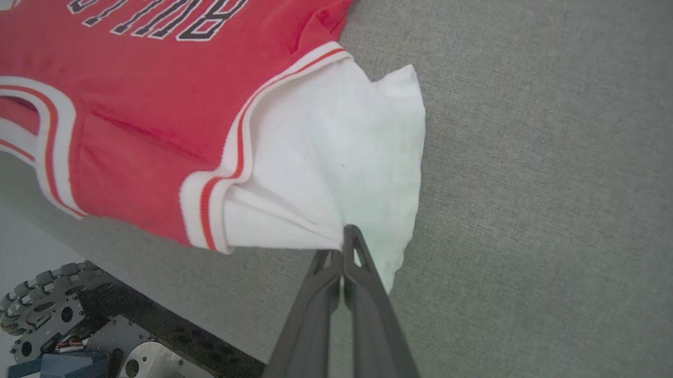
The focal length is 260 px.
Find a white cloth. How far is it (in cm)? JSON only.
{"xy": [337, 125], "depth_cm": 13.6}
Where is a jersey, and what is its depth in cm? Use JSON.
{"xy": [139, 77], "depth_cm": 15.9}
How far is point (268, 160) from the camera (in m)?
0.13
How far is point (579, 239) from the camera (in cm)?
14.5
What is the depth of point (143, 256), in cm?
19.3
